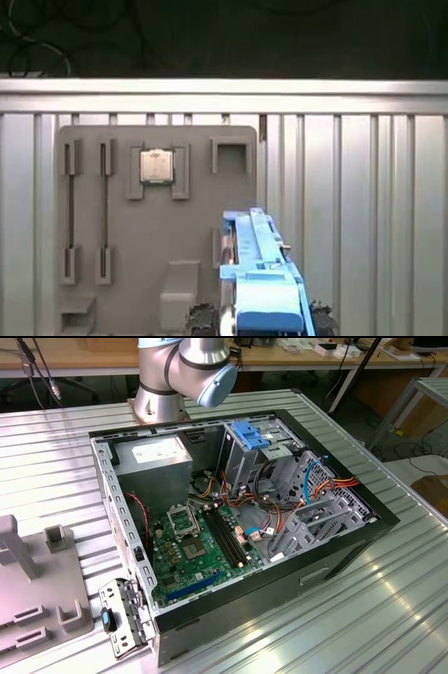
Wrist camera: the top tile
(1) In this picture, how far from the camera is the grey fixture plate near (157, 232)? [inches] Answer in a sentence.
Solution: The grey fixture plate near (157, 232) appears at a camera distance of 20.6 inches.
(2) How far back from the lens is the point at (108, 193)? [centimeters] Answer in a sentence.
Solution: The camera sees the point at (108, 193) at a depth of 51.9 centimeters.
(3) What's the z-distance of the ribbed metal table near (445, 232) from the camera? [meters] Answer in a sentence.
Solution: The distance between the lens and the ribbed metal table near (445, 232) is 0.542 meters.
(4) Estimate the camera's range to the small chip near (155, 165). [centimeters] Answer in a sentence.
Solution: The z-distance from the camera to the small chip near (155, 165) is 50.8 centimeters.
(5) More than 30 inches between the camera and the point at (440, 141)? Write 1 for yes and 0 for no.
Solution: 0
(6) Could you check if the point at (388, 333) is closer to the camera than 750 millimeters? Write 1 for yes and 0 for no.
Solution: 1
